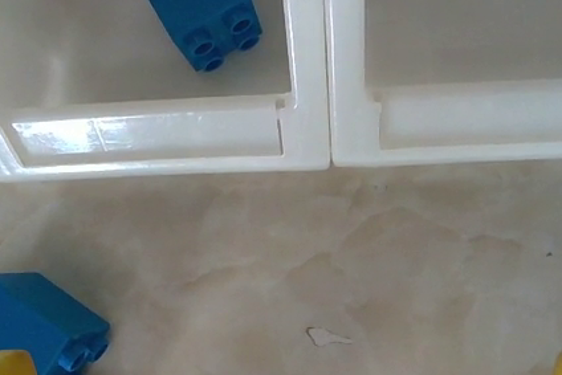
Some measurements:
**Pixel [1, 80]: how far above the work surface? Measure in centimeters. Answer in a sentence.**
It's 4.2 centimetres up.

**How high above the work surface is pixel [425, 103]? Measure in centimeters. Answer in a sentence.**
Its height is 4.5 centimetres.

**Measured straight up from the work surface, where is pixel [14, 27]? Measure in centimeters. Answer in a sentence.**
Its height is 3.6 centimetres.

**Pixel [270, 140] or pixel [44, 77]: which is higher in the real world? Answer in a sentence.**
It's pixel [270, 140].

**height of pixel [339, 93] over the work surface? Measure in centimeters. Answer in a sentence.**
Its height is 5.3 centimetres.

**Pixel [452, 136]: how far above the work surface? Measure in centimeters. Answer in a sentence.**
Its height is 3.6 centimetres.

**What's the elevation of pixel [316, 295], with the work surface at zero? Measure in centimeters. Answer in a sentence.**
It's 0.0 centimetres up.

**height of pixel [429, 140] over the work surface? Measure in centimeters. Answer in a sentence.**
It's 3.6 centimetres up.

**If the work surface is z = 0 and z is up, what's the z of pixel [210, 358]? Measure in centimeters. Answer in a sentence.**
It's 0.0 centimetres up.

